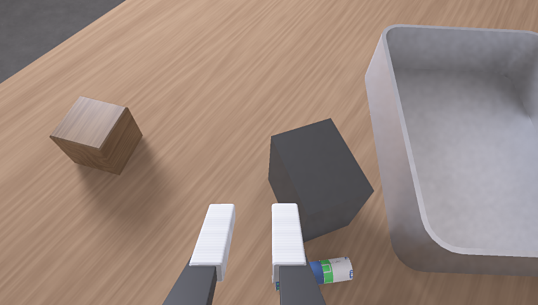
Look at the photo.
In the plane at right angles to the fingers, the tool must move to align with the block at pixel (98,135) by 4 inches left and 0 inches up.
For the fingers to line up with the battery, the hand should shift 2 inches right.
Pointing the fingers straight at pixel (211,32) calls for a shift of 2 inches left and 3 inches up.
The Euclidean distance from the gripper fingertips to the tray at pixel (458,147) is 8 inches.
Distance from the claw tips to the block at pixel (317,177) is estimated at 2 inches.
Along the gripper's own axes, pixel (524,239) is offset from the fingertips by 7 inches right, 3 inches down and 3 inches forward.
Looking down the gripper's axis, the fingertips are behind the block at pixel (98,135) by 4 inches.
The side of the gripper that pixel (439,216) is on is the right.
